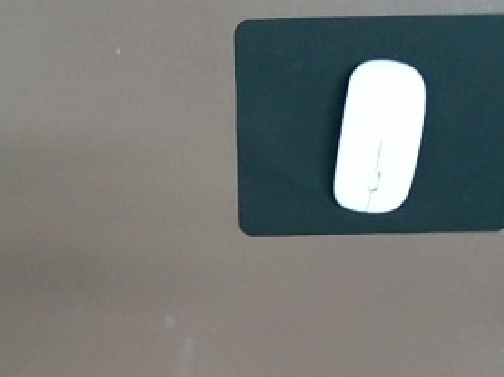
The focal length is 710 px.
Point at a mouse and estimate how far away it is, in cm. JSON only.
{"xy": [381, 135], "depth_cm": 51.0}
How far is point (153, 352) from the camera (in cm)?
57.3
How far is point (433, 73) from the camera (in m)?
0.519
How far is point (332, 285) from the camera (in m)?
0.557
